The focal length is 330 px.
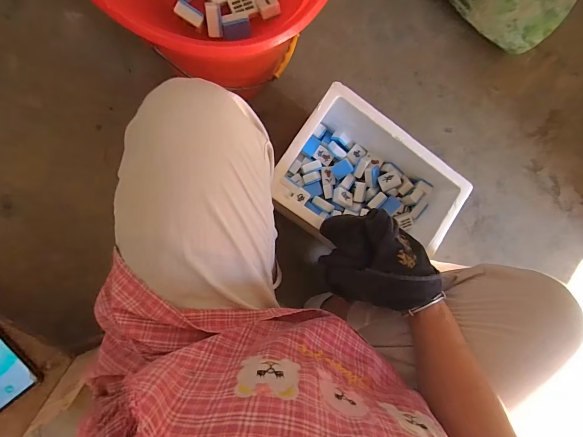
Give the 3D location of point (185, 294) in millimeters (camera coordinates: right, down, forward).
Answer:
(-109, 79, 343)

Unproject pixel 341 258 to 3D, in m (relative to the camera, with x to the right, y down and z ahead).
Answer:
(0.077, 0.062, 0.506)

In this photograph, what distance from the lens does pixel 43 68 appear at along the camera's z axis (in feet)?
2.222

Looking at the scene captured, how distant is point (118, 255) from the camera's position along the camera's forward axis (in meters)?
0.368

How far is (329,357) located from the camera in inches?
12.56

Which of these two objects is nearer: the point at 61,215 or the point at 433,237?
the point at 433,237

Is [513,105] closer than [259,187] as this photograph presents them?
No

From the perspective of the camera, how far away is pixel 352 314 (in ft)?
2.026

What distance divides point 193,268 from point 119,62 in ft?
1.937

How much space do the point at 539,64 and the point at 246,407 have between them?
3.421 feet

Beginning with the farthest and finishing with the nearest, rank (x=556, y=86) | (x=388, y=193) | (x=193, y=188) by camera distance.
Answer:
1. (x=556, y=86)
2. (x=388, y=193)
3. (x=193, y=188)

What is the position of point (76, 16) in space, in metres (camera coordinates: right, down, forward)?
(-0.440, -0.415, 0.694)

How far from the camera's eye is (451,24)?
0.799 m

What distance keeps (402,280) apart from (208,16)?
45.2cm

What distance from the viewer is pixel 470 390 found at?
0.360 meters

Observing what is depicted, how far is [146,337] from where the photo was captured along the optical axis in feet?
1.104

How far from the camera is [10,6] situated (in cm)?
68.7

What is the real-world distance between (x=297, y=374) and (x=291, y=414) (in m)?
0.042

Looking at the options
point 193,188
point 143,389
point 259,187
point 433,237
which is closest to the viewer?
point 143,389

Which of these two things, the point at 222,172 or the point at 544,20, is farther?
the point at 544,20

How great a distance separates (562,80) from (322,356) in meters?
1.040

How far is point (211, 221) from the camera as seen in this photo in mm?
332

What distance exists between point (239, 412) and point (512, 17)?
2.914 feet
